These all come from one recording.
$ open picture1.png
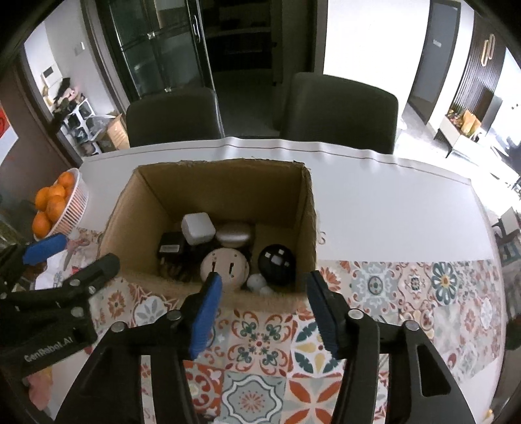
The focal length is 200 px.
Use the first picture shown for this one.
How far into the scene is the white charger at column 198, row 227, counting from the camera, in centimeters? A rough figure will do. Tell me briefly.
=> Estimated at 30 centimeters.
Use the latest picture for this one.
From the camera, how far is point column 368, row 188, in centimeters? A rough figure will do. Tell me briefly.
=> 39 centimeters, roughly.
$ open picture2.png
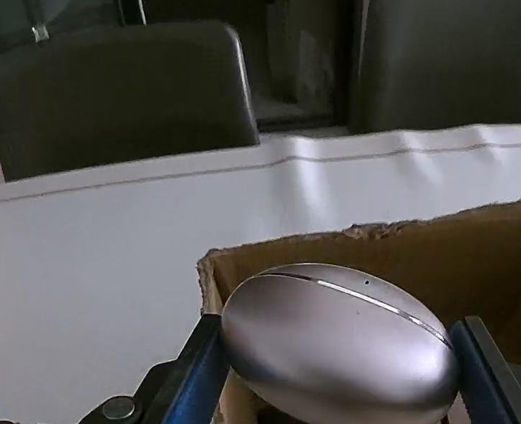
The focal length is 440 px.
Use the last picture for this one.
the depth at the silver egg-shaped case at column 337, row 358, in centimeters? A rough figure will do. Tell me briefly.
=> Around 9 centimeters.
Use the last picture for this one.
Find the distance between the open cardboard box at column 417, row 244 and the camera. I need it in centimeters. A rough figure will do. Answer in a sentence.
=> Its depth is about 23 centimeters.
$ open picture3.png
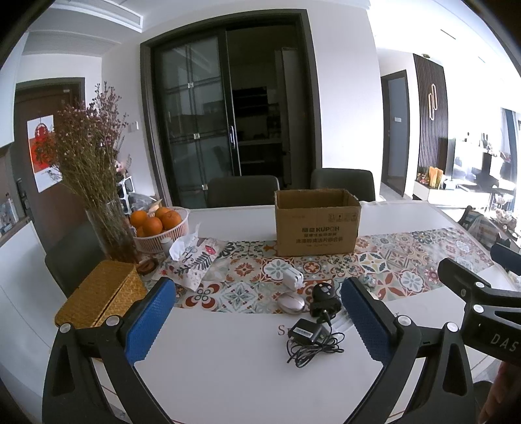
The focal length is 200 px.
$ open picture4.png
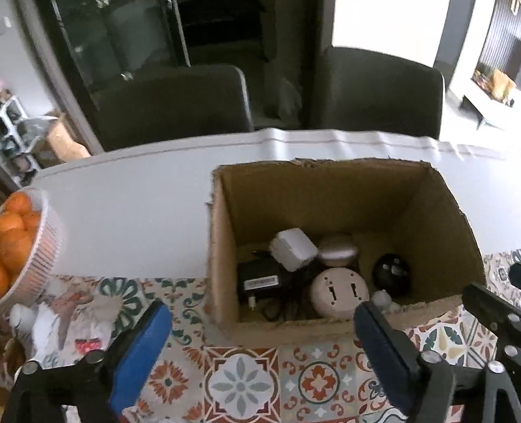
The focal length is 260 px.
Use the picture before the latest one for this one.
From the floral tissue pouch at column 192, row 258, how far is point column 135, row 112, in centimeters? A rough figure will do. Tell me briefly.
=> Around 183 centimeters.
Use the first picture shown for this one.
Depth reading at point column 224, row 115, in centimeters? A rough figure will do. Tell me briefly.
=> Somewhere near 177 centimeters.
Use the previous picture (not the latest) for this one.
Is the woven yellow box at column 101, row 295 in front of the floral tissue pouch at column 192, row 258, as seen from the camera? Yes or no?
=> yes
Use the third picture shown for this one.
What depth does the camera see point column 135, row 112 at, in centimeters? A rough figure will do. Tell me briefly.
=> Approximately 147 centimeters.
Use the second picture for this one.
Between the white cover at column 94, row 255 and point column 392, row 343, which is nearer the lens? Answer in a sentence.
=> It looks like point column 392, row 343 is nearer.
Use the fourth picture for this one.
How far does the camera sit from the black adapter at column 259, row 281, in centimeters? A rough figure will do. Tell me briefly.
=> About 29 centimeters from the camera.
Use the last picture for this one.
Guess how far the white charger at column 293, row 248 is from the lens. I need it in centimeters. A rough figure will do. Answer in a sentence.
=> I'd estimate 29 centimeters.
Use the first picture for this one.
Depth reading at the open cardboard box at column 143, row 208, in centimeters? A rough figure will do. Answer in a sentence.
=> I'd say 26 centimeters.
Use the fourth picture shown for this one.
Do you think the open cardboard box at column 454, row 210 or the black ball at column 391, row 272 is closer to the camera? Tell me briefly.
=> Going with the open cardboard box.
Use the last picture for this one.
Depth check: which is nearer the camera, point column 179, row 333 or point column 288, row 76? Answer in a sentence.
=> Point column 179, row 333 is closer.
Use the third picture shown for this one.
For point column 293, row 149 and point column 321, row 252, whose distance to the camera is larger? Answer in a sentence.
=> Point column 293, row 149, it's more distant.
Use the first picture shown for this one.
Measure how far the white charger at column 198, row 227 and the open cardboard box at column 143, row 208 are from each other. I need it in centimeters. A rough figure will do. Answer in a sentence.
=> The distance is about 9 centimeters.
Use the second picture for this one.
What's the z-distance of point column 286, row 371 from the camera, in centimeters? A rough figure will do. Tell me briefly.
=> Somewhere near 9 centimeters.
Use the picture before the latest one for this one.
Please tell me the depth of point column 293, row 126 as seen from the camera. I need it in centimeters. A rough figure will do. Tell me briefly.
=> About 170 centimeters from the camera.
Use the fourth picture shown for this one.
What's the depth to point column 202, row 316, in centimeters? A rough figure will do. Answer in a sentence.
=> Its depth is about 31 centimeters.
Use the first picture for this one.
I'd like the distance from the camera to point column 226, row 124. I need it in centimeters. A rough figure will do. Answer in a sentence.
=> I'd estimate 168 centimeters.
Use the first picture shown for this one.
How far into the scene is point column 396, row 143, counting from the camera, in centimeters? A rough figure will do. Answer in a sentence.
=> Point column 396, row 143 sits about 159 centimeters away.
